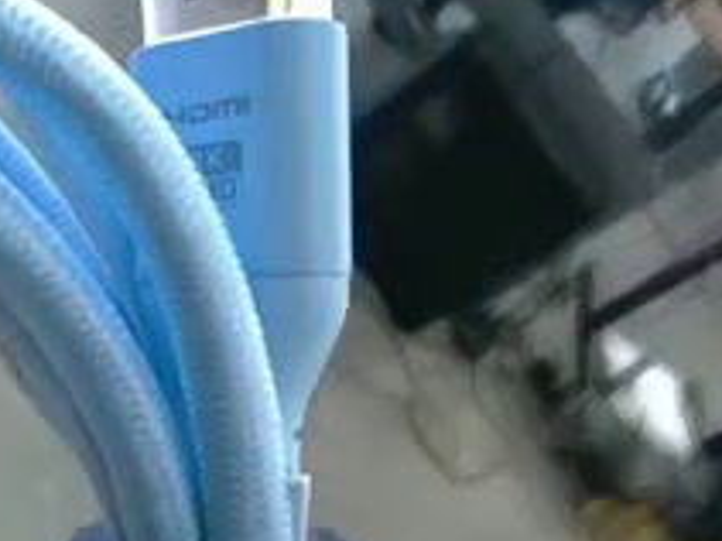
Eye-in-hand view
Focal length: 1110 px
Please identify which of pixel (337, 460) and pixel (641, 522) is nearest the camera. Format: JSON
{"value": "pixel (337, 460)"}
I'm trying to tell which is farther from the camera, pixel (268, 333) or pixel (470, 498). Format: JSON
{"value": "pixel (470, 498)"}
I need the actual distance from pixel (607, 460) to pixel (107, 487), not the on-screen one. Measure in m. Round it. Format: JSON
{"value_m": 2.9}
So which is further, pixel (210, 1) or pixel (107, 487)? Format: JSON
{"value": "pixel (210, 1)"}
